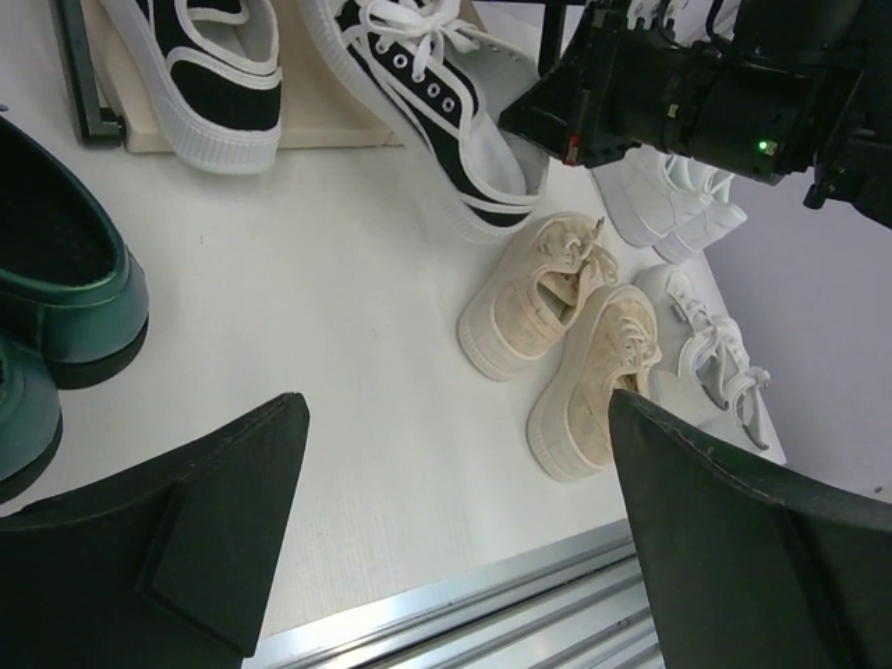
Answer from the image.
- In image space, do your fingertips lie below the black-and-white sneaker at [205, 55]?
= yes
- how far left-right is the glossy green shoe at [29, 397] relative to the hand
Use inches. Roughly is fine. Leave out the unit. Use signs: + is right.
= -7
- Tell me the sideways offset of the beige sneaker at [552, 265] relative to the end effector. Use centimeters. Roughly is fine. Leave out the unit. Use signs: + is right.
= +9
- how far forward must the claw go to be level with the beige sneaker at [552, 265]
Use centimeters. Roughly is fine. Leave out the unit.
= 29
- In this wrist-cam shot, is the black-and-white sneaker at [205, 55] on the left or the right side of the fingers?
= left
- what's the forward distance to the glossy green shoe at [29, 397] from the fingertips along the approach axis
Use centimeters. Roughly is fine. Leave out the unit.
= 5
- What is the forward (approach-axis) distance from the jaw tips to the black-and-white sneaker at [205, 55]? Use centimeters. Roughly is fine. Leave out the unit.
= 26
